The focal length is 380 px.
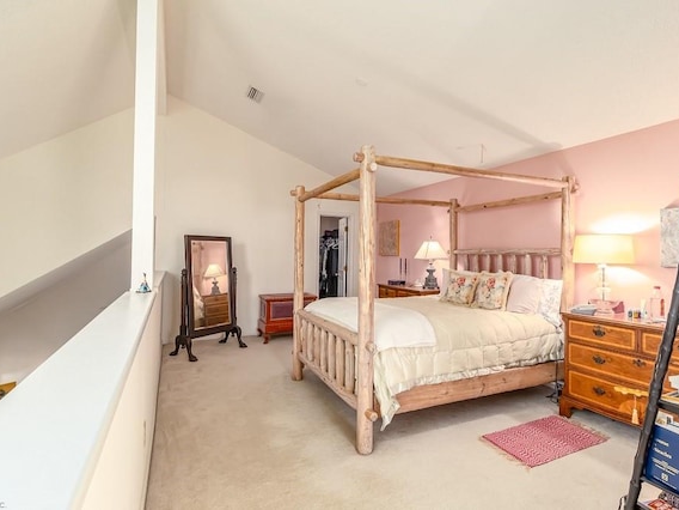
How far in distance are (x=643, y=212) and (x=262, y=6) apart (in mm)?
3436

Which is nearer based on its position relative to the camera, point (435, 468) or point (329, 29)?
point (435, 468)

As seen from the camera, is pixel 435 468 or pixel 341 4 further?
pixel 341 4

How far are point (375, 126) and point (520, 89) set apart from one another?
1.64 m

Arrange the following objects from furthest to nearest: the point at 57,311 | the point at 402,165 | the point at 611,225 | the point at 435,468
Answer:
the point at 57,311
the point at 611,225
the point at 402,165
the point at 435,468

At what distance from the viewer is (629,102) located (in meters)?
2.75

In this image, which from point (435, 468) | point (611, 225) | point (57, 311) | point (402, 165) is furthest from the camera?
point (57, 311)

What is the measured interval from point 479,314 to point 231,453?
2147mm

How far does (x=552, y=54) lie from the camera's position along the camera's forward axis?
2529 millimetres

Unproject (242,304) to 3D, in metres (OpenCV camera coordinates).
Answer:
(-1.49, 0.76, 5.80)

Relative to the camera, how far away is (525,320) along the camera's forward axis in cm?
319

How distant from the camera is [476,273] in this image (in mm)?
3910

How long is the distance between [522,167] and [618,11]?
197 cm

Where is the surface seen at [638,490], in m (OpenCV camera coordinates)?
(1.07, 0.84, 1.33)

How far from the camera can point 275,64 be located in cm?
372

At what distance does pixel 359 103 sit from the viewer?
12.8ft

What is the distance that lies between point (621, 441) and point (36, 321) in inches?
246

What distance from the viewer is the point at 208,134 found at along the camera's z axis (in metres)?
5.52

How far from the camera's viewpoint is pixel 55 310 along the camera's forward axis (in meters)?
4.93

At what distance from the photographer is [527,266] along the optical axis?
3.83 metres

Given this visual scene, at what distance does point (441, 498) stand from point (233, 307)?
3842 mm

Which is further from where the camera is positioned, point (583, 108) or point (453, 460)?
point (583, 108)

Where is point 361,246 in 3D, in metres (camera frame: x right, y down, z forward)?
(0.16, -0.06, 2.63)
